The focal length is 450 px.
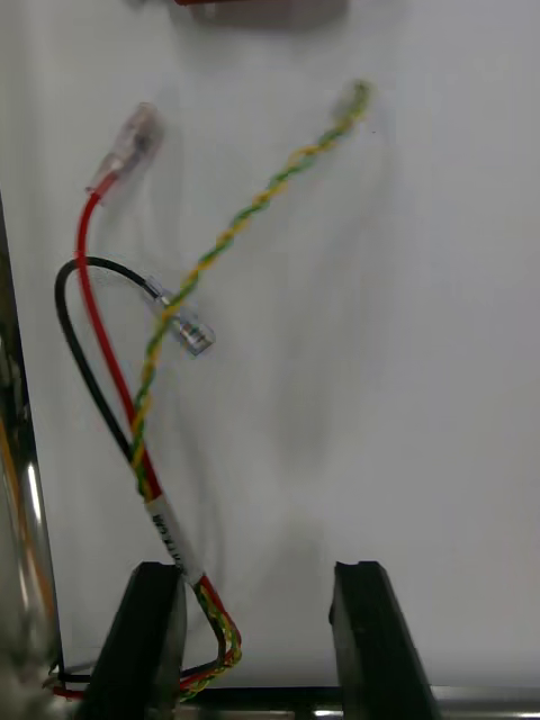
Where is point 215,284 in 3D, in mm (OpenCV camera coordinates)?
(-11, -19, 109)

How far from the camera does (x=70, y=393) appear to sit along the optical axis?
0.118 metres

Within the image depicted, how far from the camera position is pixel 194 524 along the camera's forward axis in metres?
0.130

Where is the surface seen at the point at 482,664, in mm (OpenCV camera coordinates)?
(74, 102, 147)

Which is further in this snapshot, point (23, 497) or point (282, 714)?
point (282, 714)

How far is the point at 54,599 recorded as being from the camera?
0.138m

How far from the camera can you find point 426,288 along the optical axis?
110mm

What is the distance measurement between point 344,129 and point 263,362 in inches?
2.28

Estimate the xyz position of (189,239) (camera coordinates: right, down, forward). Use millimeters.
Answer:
(-17, -29, 106)

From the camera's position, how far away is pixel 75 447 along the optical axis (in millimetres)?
123

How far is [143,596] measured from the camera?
0.089 meters

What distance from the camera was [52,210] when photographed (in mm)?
105

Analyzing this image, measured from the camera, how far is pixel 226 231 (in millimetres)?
106

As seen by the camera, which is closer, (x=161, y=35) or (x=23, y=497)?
(x=161, y=35)

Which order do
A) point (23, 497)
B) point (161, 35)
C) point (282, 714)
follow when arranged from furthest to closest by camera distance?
point (282, 714) > point (23, 497) > point (161, 35)

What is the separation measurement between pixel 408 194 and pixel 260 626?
5.32 inches

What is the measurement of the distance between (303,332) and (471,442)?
57mm

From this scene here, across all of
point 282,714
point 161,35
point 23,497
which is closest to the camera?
point 161,35

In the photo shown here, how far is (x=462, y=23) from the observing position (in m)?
0.093

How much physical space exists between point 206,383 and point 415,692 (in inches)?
3.03

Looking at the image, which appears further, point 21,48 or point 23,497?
point 23,497

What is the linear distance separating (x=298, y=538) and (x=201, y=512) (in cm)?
3.0

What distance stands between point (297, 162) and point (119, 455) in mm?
89
